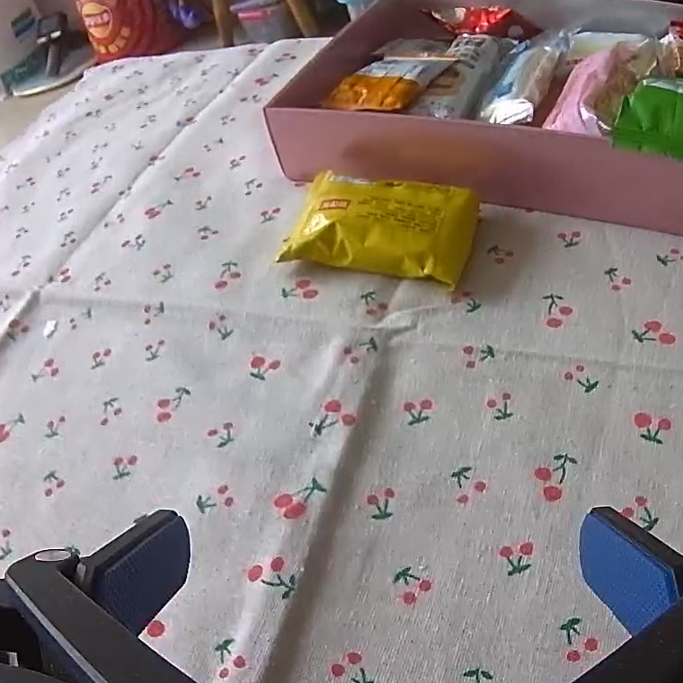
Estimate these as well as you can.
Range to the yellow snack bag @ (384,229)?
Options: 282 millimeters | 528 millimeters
282 millimeters
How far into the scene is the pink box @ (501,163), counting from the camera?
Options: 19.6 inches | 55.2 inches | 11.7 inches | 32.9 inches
11.7 inches
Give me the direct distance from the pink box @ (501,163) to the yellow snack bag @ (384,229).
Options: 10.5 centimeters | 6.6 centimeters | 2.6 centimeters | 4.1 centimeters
6.6 centimeters
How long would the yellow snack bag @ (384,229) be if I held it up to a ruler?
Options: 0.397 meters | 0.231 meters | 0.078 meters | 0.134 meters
0.078 meters
